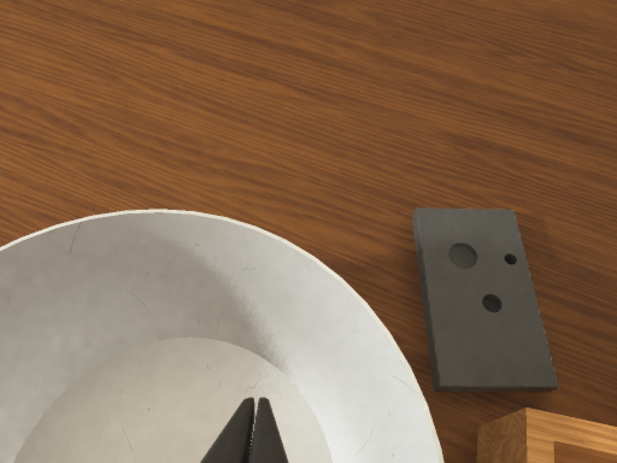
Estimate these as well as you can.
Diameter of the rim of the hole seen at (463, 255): 14 mm
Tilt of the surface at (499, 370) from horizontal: 0°
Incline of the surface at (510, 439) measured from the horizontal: 90°
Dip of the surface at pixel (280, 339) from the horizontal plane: 58°
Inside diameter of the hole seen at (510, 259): 6 mm
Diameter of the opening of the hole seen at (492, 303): 9 mm
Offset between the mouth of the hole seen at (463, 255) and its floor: 4 mm
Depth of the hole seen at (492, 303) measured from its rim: 7 mm
